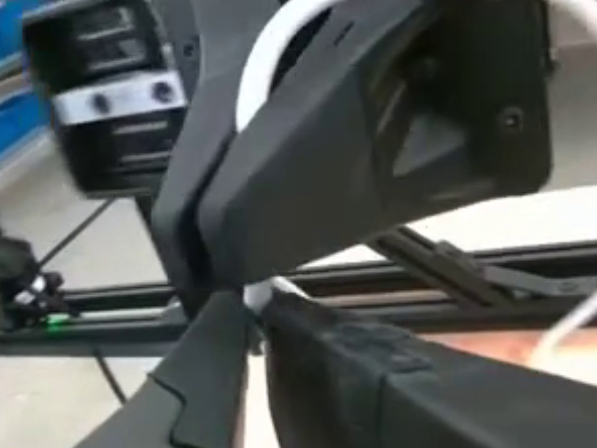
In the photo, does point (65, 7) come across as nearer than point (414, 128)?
No

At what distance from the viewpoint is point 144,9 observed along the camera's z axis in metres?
0.174

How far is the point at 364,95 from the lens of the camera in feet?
0.352

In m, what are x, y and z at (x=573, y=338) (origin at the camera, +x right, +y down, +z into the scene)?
(0.168, 0.070, 0.442)

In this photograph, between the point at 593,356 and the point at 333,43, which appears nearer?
the point at 333,43

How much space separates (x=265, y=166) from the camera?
0.093 metres

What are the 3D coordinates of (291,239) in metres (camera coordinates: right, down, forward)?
(-0.001, 0.002, 0.101)

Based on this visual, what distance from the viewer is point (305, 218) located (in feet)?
0.337

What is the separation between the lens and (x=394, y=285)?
0.533 metres

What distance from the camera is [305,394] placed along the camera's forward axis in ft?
0.269

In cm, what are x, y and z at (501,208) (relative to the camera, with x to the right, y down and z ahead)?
(17.2, -1.4, 60.5)

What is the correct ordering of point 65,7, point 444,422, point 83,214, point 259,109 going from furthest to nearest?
point 83,214 → point 65,7 → point 259,109 → point 444,422

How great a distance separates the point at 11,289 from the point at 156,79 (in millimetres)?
536

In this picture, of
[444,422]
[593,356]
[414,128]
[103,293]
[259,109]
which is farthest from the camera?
[103,293]

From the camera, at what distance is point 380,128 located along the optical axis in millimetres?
113

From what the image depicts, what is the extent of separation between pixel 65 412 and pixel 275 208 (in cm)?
197.7

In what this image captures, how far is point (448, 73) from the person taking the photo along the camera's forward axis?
5.02 inches

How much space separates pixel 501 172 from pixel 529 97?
0.049 ft

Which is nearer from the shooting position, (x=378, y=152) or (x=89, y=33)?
(x=378, y=152)

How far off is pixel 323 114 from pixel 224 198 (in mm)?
21

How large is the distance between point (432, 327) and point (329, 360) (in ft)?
1.377

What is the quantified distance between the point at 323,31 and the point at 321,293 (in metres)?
0.464

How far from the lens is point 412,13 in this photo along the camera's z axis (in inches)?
4.44
